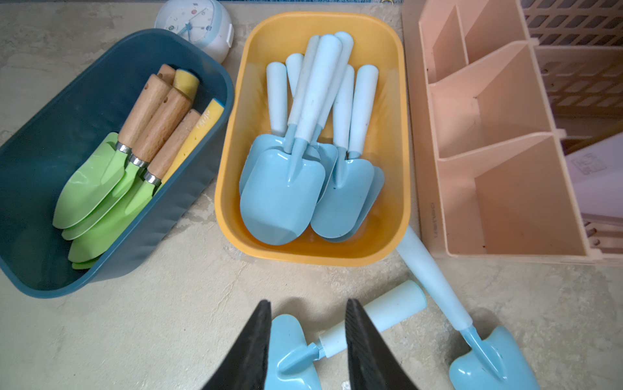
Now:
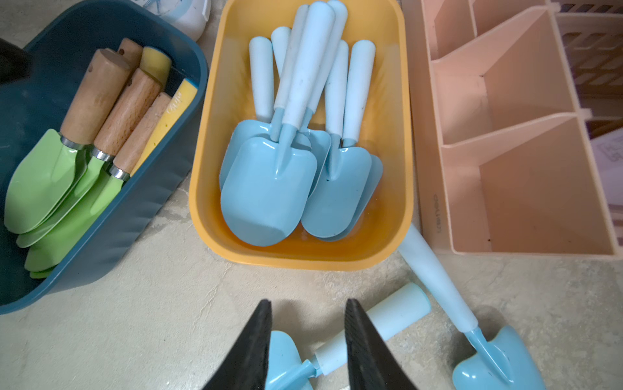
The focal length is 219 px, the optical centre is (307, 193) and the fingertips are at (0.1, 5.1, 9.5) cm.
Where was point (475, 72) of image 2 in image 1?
[469, 94]
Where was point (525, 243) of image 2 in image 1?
[514, 248]
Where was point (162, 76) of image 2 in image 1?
[192, 94]
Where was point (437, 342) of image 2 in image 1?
[435, 340]
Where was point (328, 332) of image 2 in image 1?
[331, 322]
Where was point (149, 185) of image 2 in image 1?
[179, 190]
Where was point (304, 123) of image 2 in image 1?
[314, 137]
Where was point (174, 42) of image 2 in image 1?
[203, 66]
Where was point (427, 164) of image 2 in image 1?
[425, 176]
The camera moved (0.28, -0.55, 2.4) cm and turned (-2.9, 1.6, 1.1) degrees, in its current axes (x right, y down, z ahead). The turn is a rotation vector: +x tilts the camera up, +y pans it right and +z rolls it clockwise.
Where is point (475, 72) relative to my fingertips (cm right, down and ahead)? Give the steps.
Same point in image 1: (469, 94)
Lens distortion: small, but non-square pixels can throw off triangulation
Estimated depth ≈ 21.6 cm
Right of the camera ≈ 16.6 cm
Down from the camera ≈ -11.1 cm
Offset = (right, down, depth) - fingertips = (16.6, -11.1, 21.6) - (0.1, 5.1, 9.5) = (16.5, -16.2, 12.1) cm
Is that point where the fingertips would close? no
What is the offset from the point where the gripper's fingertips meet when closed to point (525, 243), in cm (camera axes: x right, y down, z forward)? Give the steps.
Same point in image 1: (514, 248)
Lens distortion: small
With the camera's turn undone = (514, 248) rotated by (2.9, -1.6, -1.1) degrees = (501, 231)
Shift in x = 501 - 525 = -24 px
Pixels from centre = 501 - 307 = 194 px
Depth = (focal length × move right - pixels from centre × move ahead) / shift = (219 × 0.28 - 194 × 2.4) / (-24) = (61.32 - 465.6) / (-24) = -404.28 / (-24) = 16.8 cm
Right of the camera ≈ 16.7 cm
Down from the camera ≈ 3.6 cm
Offset = (right, down, depth) - fingertips = (16.7, 3.6, 16.8) - (0.1, 5.1, 9.5) = (16.6, -1.5, 7.3) cm
Is that point where the fingertips would close? no
